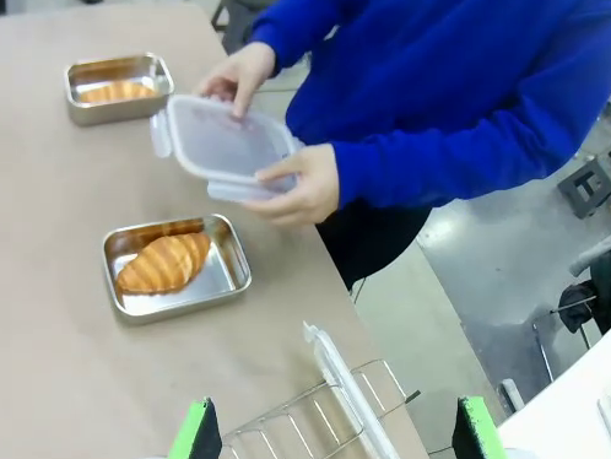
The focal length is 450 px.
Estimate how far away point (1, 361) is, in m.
0.462
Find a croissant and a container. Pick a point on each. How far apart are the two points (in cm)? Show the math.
Croissant: pixel (117, 90), depth ≈ 68.0 cm
Container: pixel (223, 279), depth ≈ 63.6 cm
Difference in the image plane ≈ 38.6 cm
Depth difference = 68.0 − 63.6 = 4.4 cm
Straight-line distance = √(difference in the image plane² + depth difference²) = √(38.6² + 4.4²) = 38.8 cm
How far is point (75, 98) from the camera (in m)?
0.689
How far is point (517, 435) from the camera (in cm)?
68.9
